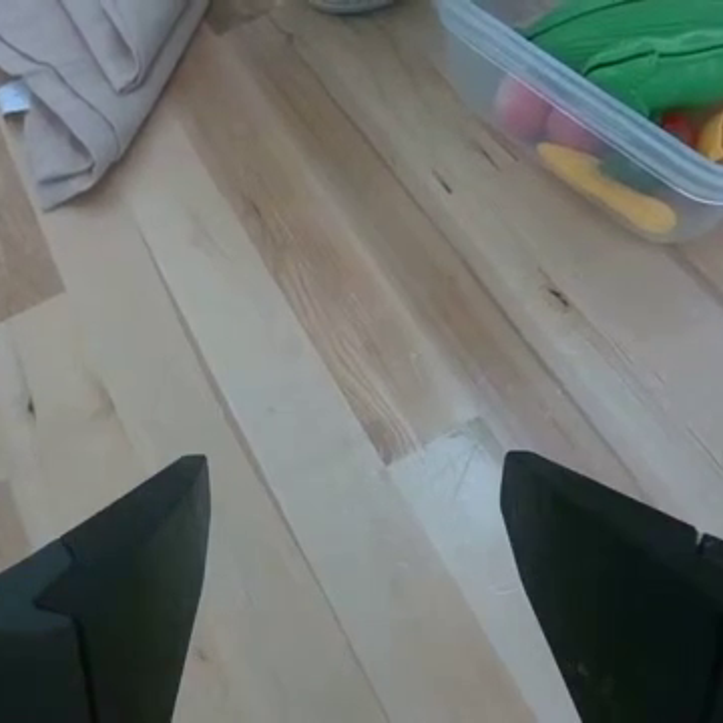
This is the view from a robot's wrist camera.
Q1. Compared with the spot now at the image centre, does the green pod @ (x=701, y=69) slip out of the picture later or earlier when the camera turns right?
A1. Later.

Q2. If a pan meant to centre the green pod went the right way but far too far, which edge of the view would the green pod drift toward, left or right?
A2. Left.

